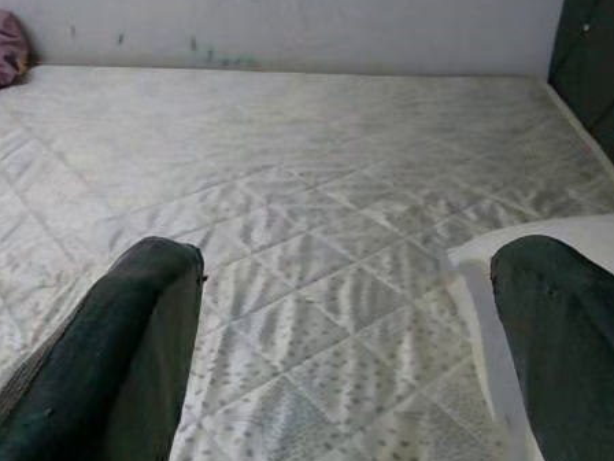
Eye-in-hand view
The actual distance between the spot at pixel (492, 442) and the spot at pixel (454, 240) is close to 31cm.
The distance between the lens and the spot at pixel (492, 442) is 52cm.
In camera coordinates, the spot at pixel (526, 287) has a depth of 9cm.
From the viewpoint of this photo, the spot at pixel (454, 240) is 76cm away.
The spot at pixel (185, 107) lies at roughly 115cm from the camera.
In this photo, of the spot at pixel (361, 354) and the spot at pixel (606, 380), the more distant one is the spot at pixel (361, 354).
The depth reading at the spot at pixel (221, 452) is 51cm.
